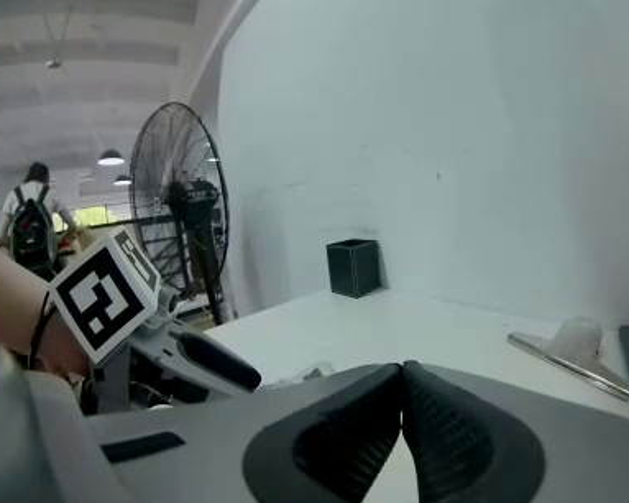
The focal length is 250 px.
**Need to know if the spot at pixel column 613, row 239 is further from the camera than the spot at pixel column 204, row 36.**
no

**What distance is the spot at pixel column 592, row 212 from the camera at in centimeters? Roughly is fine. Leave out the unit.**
21

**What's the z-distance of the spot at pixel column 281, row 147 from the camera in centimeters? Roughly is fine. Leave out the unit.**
94

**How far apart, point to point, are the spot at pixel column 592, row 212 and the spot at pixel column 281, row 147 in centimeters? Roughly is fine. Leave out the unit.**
97

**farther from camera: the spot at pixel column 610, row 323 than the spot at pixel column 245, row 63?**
no

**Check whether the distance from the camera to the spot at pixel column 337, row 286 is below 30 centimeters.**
no

